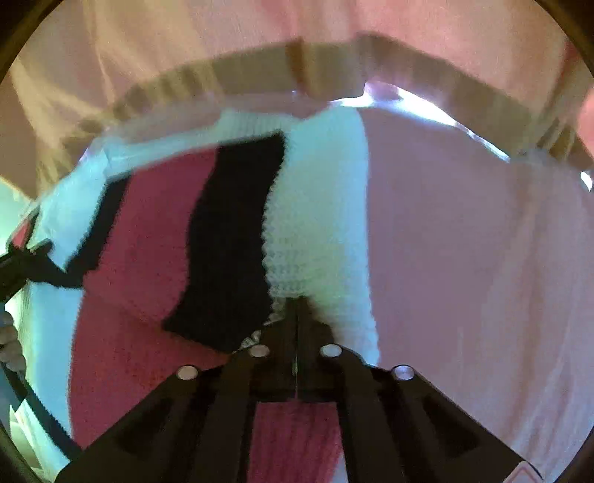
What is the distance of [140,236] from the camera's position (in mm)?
151

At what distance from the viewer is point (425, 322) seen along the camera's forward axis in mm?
109

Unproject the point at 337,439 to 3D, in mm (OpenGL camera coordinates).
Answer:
(18, -89, -78)

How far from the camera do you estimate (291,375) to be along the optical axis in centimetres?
6.8

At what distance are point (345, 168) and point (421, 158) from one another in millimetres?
85

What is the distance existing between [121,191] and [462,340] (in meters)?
0.314

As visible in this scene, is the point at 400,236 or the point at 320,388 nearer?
the point at 320,388

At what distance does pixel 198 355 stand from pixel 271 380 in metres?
0.063

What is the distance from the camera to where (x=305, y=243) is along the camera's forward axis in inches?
4.96

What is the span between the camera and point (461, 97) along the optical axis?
0.144 m

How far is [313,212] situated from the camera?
13.2cm

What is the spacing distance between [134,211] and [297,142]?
153 mm

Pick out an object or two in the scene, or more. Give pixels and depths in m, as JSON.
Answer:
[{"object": "curtain hem", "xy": [413, 74], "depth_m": 0.158}]

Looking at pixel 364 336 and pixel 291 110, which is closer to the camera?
pixel 364 336

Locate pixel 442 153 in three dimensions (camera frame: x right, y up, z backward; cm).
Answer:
(13.3, 8.8, -16.8)

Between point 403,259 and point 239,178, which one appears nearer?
point 403,259

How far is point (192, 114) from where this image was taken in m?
0.242

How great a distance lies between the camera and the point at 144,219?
158mm
